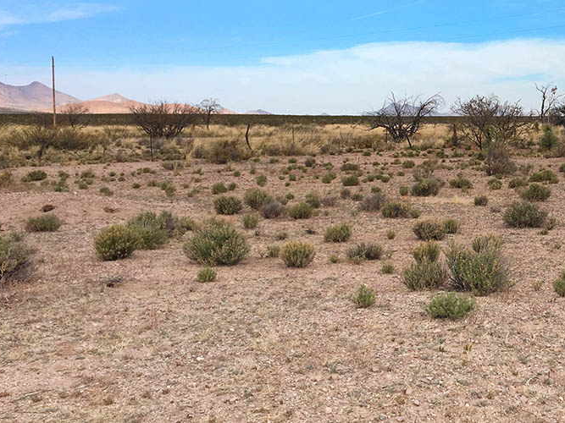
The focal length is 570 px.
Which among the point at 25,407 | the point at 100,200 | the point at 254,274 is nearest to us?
the point at 25,407

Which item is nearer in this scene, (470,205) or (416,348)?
(416,348)

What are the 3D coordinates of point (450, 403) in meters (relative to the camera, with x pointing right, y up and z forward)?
(1.51, -1.72, 5.11)

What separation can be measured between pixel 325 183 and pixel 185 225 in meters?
10.7

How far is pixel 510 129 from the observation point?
35063 millimetres

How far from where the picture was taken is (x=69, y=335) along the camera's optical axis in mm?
7213

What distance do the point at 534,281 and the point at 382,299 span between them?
2622mm

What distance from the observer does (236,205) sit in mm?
17534

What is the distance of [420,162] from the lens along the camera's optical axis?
3103 cm

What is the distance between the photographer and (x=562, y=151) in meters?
31.0

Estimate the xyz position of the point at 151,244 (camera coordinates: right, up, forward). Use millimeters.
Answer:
(-2857, -728, 12413)

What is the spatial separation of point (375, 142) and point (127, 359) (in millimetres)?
36237

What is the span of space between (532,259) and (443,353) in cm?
529

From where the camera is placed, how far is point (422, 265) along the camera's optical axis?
29.7 ft

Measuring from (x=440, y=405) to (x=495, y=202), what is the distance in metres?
14.2

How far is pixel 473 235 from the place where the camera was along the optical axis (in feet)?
43.3

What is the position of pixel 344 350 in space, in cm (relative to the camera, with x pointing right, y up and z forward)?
(70, -157, 643)

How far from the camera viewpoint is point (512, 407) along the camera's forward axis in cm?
500

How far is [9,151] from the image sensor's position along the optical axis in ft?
113

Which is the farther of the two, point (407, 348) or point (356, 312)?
point (356, 312)

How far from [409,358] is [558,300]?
3002mm

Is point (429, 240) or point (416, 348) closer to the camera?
point (416, 348)

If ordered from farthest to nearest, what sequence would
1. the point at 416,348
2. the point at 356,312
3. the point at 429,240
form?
the point at 429,240
the point at 356,312
the point at 416,348
